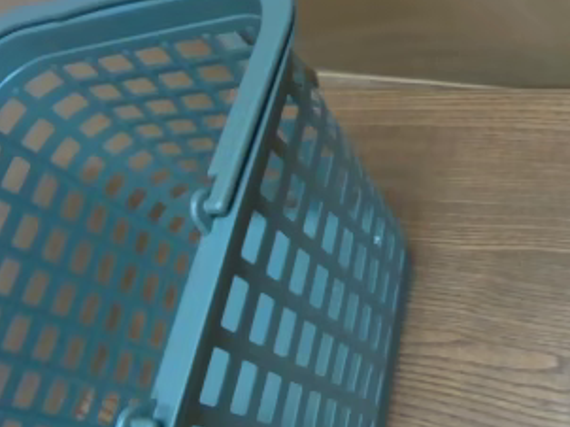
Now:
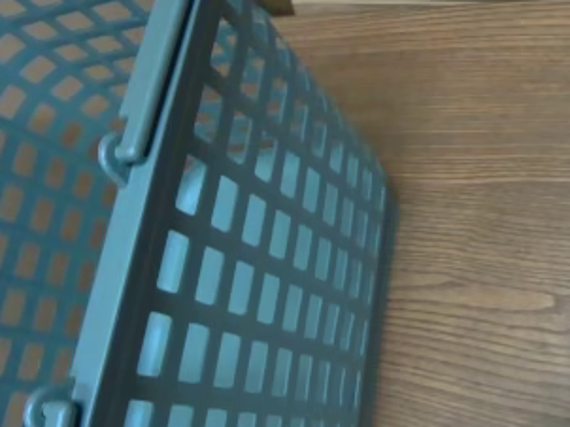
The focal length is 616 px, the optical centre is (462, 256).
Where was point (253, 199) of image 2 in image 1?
[300, 253]
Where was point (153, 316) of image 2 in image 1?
[216, 351]
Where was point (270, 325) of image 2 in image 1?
[305, 369]
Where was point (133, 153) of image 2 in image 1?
[219, 207]
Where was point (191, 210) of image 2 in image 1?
[252, 259]
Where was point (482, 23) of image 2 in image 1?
[497, 106]
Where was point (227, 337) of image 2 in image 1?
[271, 376]
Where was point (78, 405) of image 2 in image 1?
[160, 423]
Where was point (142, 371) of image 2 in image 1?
[203, 400]
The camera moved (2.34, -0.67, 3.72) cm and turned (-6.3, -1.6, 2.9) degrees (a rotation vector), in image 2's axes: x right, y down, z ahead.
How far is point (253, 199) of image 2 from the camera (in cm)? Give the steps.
Same point in image 1: (300, 253)
Lens distortion: small
Corrected for the turn = (300, 253) rotated by (6.3, 1.6, -2.9) degrees = (316, 193)
Parallax in x = 316 - 253 = 63 px
Pixels from centre = 316 - 462 = -146 px
Depth = (focal length × move right - pixels from centre × move ahead) / parallax = (616 × 2.34 - (-146) × 3.72) / 63 = (1441.44 - (-543.12)) / 63 = 1984.56 / 63 = 31.5 cm
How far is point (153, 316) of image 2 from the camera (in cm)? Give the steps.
Same point in image 1: (216, 351)
Lens distortion: small
Corrected for the turn = (216, 351) rotated by (6.3, 1.6, -2.9) degrees = (242, 294)
Parallax in x = 242 - 153 = 89 px
Pixels from centre = 242 - 462 = -220 px
Depth = (focal length × move right - pixels from centre × move ahead) / parallax = (616 × 2.34 - (-220) × 3.72) / 89 = (1441.44 - (-818.4)) / 89 = 2259.84 / 89 = 25.4 cm
